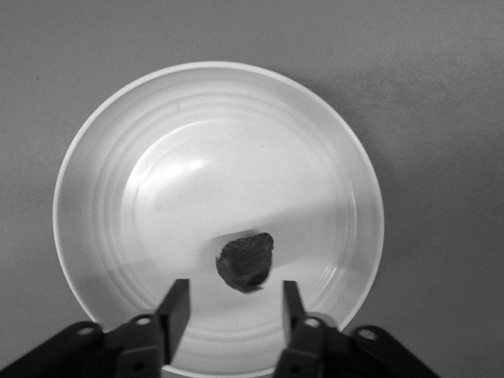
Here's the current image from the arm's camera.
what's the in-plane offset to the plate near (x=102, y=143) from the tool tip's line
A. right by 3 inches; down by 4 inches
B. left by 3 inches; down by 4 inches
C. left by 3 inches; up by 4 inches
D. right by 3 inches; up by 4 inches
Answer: C. left by 3 inches; up by 4 inches
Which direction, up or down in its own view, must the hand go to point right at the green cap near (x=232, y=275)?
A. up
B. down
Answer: A. up
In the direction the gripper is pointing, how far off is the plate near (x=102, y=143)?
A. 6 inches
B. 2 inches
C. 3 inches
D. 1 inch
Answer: D. 1 inch
